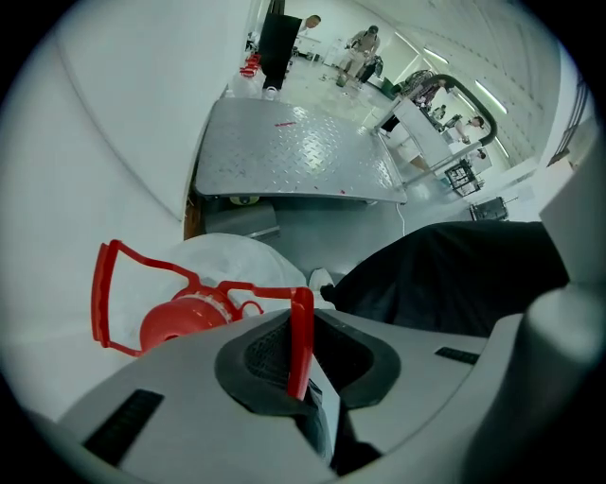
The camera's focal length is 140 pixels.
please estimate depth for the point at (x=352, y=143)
about 70.5 centimetres
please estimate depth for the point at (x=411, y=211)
about 105.5 centimetres
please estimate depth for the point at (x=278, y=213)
about 67.5 centimetres
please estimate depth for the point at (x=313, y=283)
about 61.3 centimetres
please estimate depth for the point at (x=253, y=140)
about 49.8 centimetres
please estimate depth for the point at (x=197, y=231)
about 48.8 centimetres
